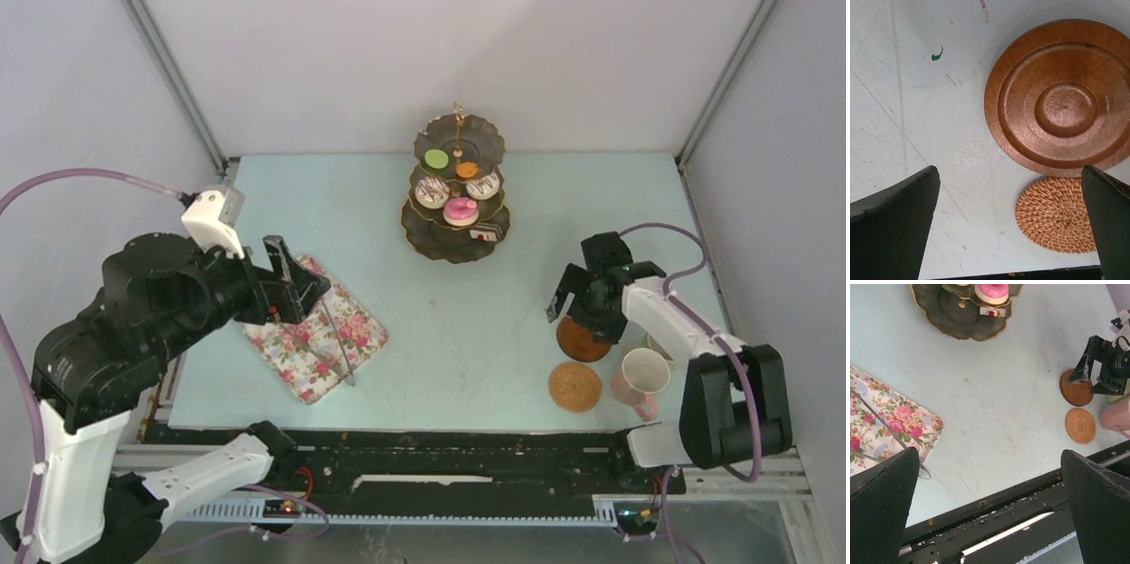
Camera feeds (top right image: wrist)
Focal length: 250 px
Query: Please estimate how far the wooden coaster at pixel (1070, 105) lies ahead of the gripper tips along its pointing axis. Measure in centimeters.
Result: 4.4cm
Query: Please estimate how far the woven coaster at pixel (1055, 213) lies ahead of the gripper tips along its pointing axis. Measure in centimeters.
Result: 1.1cm
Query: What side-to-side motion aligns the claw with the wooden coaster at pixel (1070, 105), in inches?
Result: right: 1.6in
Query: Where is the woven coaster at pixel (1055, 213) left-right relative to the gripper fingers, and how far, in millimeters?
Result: right: 42mm
